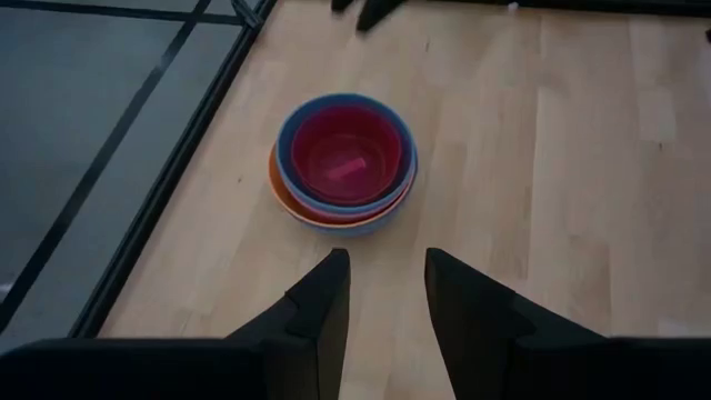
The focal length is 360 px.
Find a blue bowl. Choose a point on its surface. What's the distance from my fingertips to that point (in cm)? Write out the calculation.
Where the fingertips would meet: pixel (391, 266), depth ~ 11.0 cm
Blue bowl: pixel (344, 99), depth ~ 42.7 cm
Ahead = object depth - fingertip depth = 42.7 - 11.0 = 31.7 cm
Right of the fingertips ~ -2.6 cm
Down from the fingertips ~ -14.3 cm
Straight-line distance = sqrt(ahead**2 + right**2 + down**2) = sqrt(31.7**2 + (-2.6)**2 + (-14.3)**2) = 34.9 cm
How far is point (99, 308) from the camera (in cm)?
42.7
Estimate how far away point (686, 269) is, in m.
0.400
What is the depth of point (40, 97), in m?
1.729
